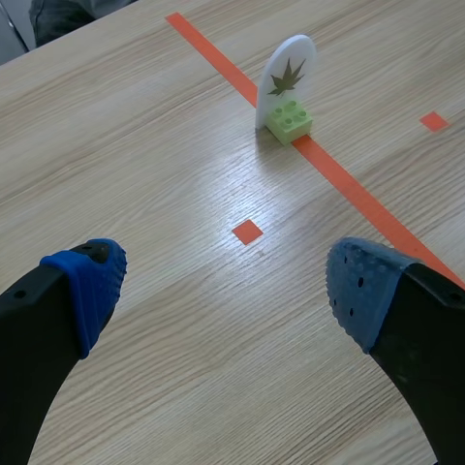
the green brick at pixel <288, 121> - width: 4 centimetres.
